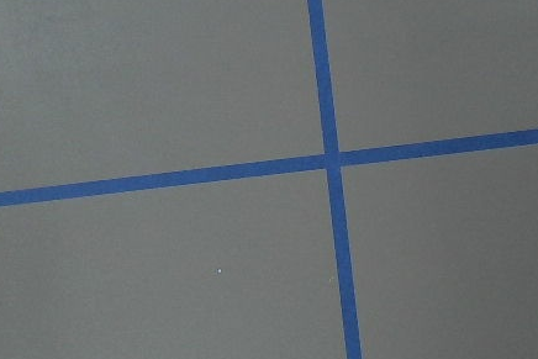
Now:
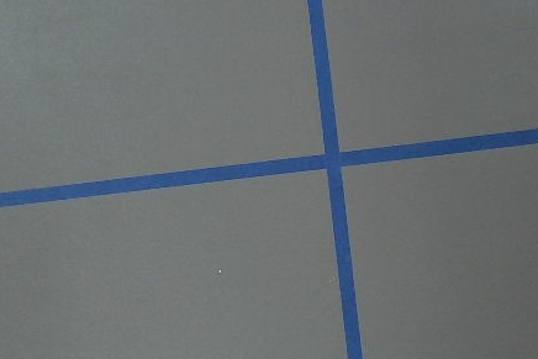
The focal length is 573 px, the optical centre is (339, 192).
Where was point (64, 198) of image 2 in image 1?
[64, 197]
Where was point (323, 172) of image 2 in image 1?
[323, 172]
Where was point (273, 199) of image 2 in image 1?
[272, 199]
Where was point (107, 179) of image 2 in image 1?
[107, 179]
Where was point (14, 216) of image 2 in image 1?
[13, 216]
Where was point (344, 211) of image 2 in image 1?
[344, 211]
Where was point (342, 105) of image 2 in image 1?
[341, 105]
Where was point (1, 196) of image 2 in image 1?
[1, 196]
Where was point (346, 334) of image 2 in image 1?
[345, 334]
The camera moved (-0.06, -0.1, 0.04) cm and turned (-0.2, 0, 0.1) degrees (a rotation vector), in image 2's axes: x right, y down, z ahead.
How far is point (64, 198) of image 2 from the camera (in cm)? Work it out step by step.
Same point in image 1: (64, 197)
Lens distortion: small
Corrected for the turn = (64, 197) rotated by (0.2, 0, -0.1) degrees = (64, 195)
Parallax in y = 195 - 198 = -3 px, too small to triangulate
Depth by eye ≈ 40.8 cm
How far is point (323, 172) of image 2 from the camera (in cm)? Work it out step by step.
Same point in image 1: (323, 172)
Lens distortion: small
Corrected for the turn = (323, 172) rotated by (0.2, 0, -0.1) degrees = (323, 170)
Parallax in y = 170 - 172 = -2 px, too small to triangulate
Depth by eye ≈ 39.7 cm
